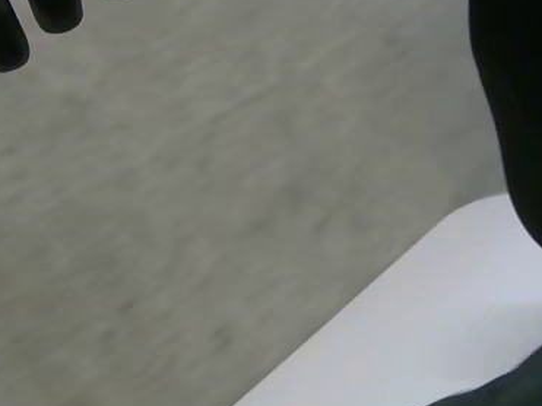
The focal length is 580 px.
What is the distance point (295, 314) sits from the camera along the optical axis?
74.5 cm

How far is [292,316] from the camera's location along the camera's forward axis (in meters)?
0.742

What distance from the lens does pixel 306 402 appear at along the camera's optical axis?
582mm

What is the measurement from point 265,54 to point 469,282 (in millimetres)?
397

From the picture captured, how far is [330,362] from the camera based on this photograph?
63.5 centimetres

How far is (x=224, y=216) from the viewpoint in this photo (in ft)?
2.359

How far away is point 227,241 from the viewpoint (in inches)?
28.17

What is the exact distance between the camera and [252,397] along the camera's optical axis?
2.200 ft

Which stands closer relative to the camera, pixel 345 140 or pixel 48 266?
pixel 48 266

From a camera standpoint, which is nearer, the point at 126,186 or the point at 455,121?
the point at 126,186

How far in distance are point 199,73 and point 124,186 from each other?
0.183 m

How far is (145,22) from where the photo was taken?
2.333 ft

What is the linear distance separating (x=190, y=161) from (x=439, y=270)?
334 millimetres

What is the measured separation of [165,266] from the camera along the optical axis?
671 mm

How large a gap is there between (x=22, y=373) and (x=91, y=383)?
73mm

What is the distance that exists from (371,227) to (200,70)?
0.326 m

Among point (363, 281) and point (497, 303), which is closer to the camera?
point (497, 303)

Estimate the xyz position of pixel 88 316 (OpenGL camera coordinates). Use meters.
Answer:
(-0.200, -0.124, -0.617)

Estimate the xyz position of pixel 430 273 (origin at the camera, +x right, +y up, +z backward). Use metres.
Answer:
(0.195, -0.087, -0.725)

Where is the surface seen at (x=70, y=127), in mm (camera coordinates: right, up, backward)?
(-230, 86, -642)

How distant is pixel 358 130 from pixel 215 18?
0.262 meters
